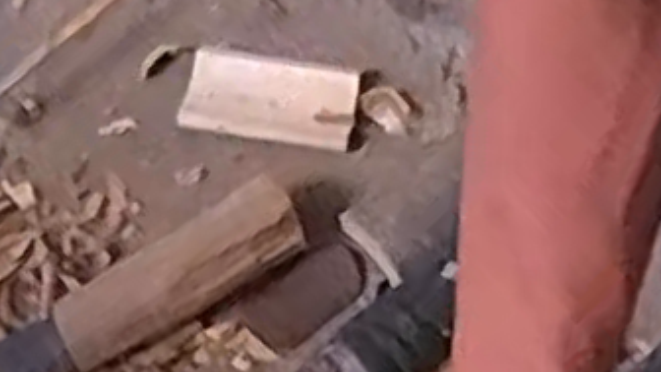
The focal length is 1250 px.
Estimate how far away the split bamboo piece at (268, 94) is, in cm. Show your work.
Edge pixels: (186, 88), (355, 114)
Actual size ≈ 9.5 cm
Apparent size = √((355 − 186)² + (114 − 88)²) = 171 px
Distance from the camera = focal length × actual size ÷ apparent size = 1250 × 9.5 ÷ 171 = 69.4 cm
